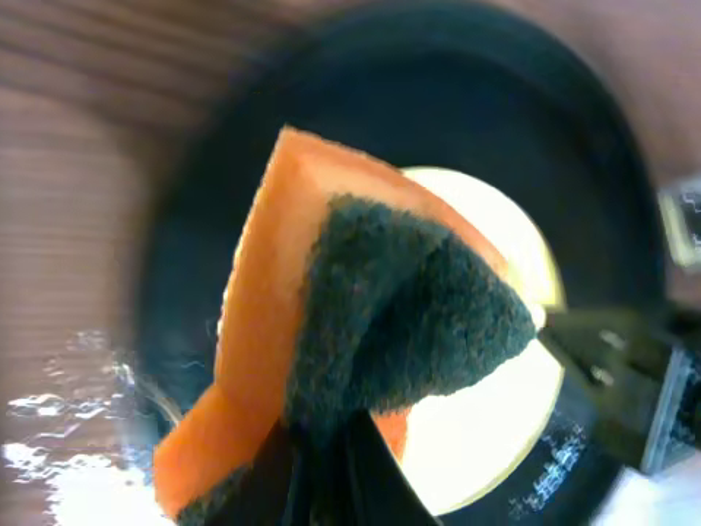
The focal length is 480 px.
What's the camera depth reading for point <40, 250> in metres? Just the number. 0.193
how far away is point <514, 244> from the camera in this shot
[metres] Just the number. 0.306
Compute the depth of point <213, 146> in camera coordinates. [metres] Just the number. 0.215
